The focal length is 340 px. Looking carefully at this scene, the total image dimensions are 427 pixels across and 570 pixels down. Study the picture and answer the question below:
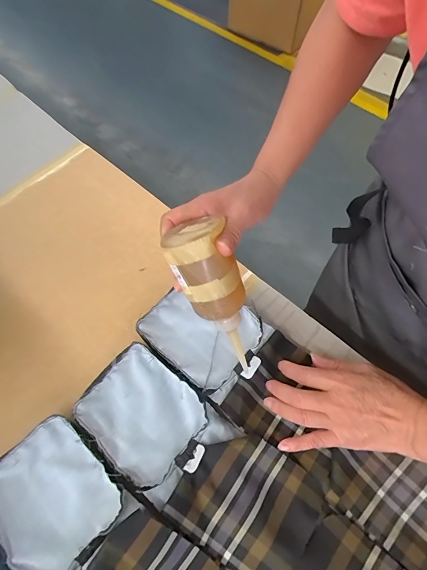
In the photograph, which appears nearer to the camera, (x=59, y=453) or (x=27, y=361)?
(x=59, y=453)

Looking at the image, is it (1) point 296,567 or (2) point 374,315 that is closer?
(1) point 296,567

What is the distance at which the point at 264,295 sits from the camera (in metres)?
0.47

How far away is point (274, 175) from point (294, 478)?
32.4cm

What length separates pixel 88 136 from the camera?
1491 mm

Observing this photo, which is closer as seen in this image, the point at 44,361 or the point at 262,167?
the point at 262,167

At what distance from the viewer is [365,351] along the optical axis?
54.0 centimetres

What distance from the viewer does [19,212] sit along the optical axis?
51.6 centimetres

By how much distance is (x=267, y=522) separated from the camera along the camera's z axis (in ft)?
1.14

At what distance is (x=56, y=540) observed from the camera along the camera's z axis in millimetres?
334

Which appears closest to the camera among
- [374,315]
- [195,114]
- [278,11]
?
[374,315]

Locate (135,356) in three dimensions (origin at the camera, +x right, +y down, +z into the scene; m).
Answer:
(-0.093, 0.085, 0.409)

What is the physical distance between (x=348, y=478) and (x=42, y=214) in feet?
1.74

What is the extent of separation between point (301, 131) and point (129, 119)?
1797mm

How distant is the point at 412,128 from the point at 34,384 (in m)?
0.45

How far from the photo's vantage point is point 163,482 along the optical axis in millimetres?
353

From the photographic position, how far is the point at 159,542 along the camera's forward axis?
0.32 meters

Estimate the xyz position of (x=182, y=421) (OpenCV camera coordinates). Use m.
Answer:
(-0.034, 0.151, 0.381)

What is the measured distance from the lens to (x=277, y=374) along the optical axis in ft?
1.37

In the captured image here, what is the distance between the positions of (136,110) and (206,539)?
213.2 cm

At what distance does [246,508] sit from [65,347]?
27.8cm

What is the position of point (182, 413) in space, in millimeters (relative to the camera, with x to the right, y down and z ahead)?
(-35, 143, 386)

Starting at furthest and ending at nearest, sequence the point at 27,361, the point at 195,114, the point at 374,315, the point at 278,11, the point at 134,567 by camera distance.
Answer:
the point at 195,114 > the point at 278,11 > the point at 374,315 > the point at 27,361 > the point at 134,567
